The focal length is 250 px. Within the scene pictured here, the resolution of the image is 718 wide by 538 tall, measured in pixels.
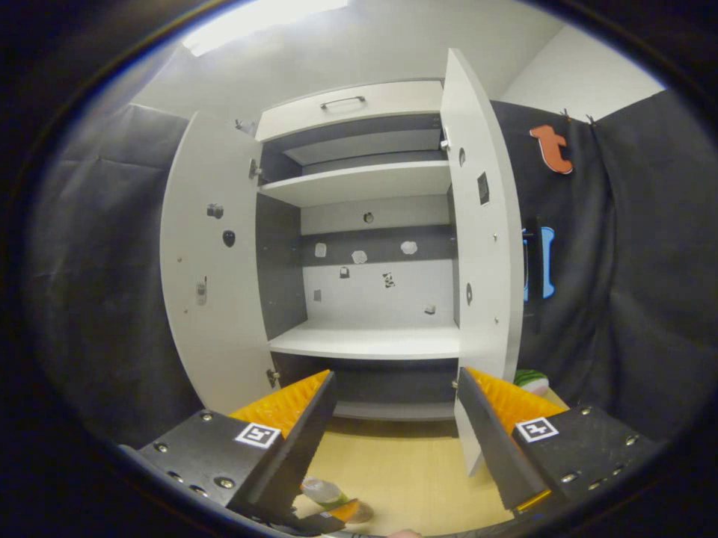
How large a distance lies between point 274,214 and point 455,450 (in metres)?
0.86

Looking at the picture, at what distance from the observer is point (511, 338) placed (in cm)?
18.3

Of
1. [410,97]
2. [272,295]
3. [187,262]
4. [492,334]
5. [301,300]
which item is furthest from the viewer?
[301,300]

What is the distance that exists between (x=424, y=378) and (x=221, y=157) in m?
0.87

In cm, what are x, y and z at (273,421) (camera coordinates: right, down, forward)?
(-4.2, 7.7, 8.3)

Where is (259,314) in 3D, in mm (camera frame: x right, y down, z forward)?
(-237, 119, 520)

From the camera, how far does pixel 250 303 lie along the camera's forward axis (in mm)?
494

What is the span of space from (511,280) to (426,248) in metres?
0.51

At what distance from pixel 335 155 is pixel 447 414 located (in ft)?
3.00

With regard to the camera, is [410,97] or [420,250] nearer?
[410,97]

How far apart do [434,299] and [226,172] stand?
26.17 inches

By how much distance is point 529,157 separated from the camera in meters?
0.64

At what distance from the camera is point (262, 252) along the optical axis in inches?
21.67

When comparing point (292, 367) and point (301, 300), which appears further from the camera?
point (301, 300)

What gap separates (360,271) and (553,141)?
1.00 m

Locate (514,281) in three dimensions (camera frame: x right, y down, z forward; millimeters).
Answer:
(137, 12, 180)

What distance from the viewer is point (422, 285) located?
0.69 metres

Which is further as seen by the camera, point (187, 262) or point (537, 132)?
point (537, 132)

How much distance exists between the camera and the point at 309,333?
0.64m

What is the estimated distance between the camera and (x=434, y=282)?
2.237 feet

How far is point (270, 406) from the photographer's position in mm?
96

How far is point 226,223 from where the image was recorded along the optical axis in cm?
42.5

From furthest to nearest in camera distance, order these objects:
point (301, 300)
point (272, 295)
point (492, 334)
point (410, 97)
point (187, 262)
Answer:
point (301, 300) > point (272, 295) > point (410, 97) > point (187, 262) > point (492, 334)
